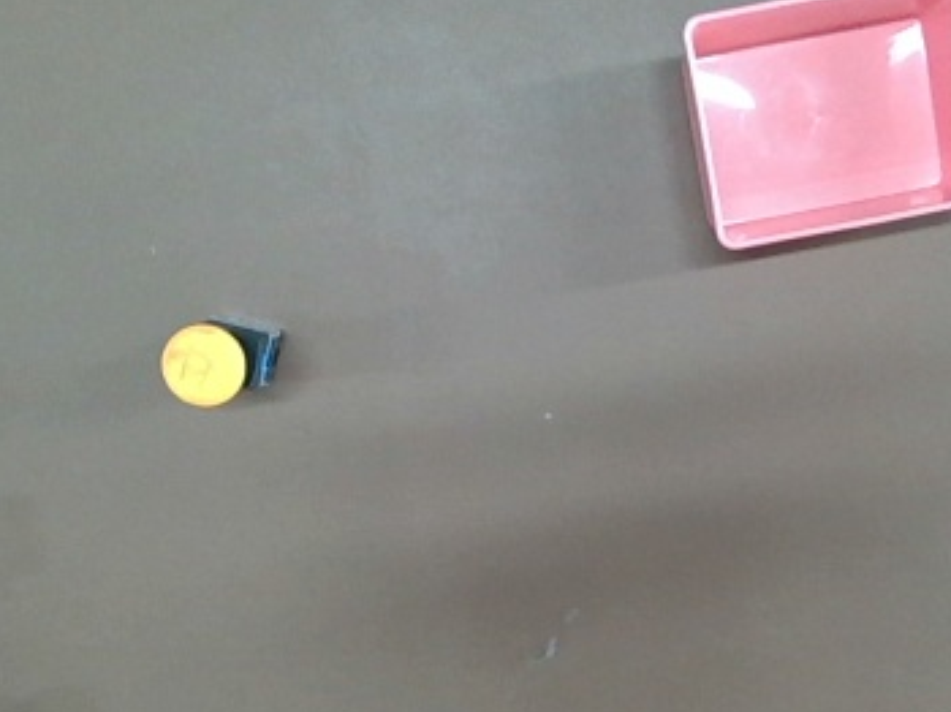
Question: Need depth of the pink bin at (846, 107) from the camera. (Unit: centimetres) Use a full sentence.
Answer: The depth of the pink bin at (846, 107) is 55.6 cm.

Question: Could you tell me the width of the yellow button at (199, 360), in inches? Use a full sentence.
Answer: In reality, the yellow button at (199, 360) is 1.5 in wide.

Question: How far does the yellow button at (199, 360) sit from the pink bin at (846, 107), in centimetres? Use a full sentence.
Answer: The distance of the pink bin at (846, 107) from the yellow button at (199, 360) is about 35.4 cm.

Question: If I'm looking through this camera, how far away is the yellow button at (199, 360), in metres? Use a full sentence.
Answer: In camera coordinates, the yellow button at (199, 360) has a depth of 0.493 m.

